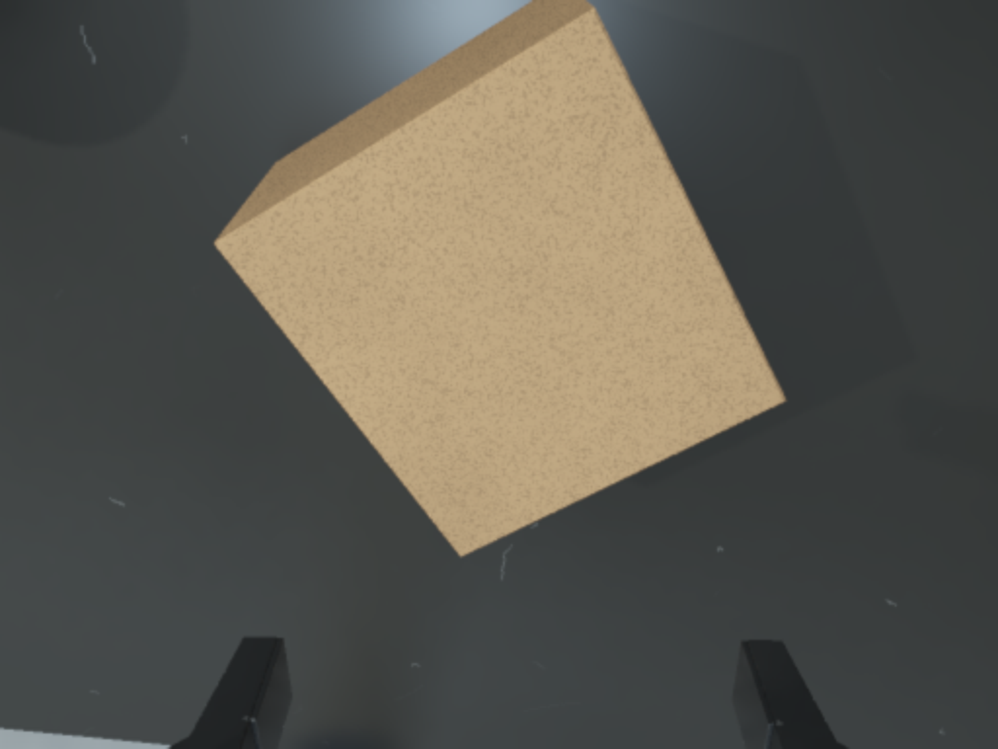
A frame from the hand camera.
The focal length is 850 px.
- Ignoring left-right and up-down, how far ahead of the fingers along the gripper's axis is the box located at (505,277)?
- 0.120 m
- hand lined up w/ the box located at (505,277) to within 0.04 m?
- yes
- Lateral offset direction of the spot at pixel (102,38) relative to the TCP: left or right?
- left
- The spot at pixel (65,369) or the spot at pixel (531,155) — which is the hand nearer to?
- the spot at pixel (531,155)
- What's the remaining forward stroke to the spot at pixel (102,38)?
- 0.196 m
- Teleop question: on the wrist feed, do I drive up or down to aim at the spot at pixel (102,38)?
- up
